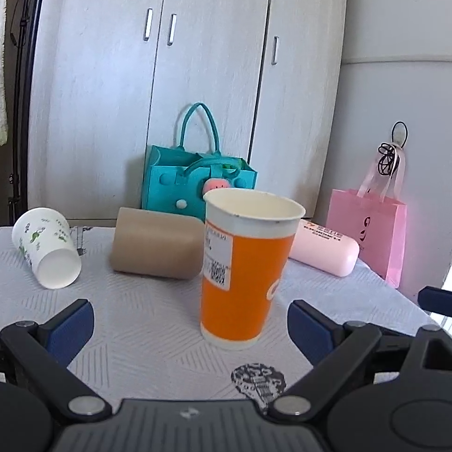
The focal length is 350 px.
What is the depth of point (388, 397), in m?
0.055
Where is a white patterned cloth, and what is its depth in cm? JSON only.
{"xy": [135, 336], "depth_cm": 30.4}
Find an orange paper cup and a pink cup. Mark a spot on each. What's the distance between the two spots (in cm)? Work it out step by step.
Orange paper cup: at (246, 271), depth ≈ 26.8 cm
Pink cup: at (323, 248), depth ≈ 47.1 cm
Gap in the image plane ≈ 14.8 cm
Depth gap = 47.1 − 26.8 = 20.3 cm
Distance = √(gap in the image plane² + depth gap²) = √(14.8² + 20.3²) = 25.1 cm
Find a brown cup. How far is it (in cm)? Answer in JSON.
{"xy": [157, 249], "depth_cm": 38.3}
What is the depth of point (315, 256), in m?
0.479
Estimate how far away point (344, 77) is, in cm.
116.0
